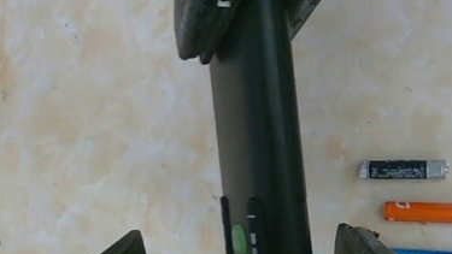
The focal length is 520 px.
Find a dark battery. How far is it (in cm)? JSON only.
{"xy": [401, 170], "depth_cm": 26.6}
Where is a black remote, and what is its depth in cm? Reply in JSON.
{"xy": [264, 185], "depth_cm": 11.4}
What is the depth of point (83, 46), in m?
0.344
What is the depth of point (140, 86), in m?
0.327
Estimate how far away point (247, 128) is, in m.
0.116
